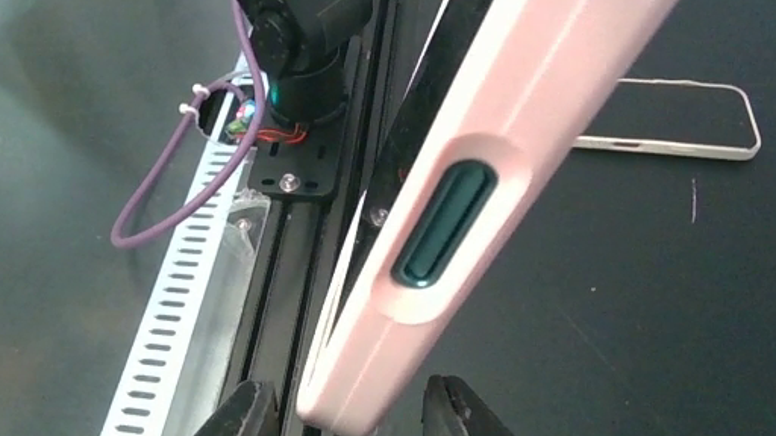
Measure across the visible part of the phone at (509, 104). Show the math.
Physical span ≈ 1.2 cm
Edge pixels: (457, 67), (570, 146)
Span in the image = √((570 − 457)² + (146 − 67)²) = 138 px
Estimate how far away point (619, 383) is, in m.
0.362
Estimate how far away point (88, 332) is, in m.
0.417
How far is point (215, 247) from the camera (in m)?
0.451
